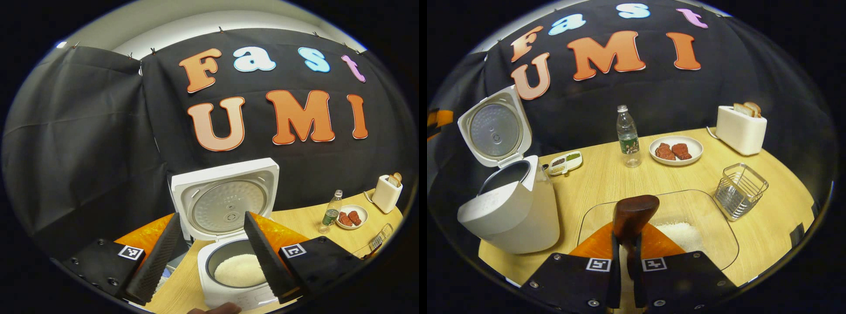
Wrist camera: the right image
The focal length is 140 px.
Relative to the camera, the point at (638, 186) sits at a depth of 39.5 cm.
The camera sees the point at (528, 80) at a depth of 51.3 cm.
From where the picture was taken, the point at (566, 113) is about 67.4 cm away.
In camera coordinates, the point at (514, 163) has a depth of 30.3 cm.
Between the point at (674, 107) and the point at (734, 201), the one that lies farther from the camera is the point at (674, 107).
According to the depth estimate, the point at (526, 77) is 49.5 cm from the camera.
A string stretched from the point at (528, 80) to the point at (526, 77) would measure 3.5 cm.
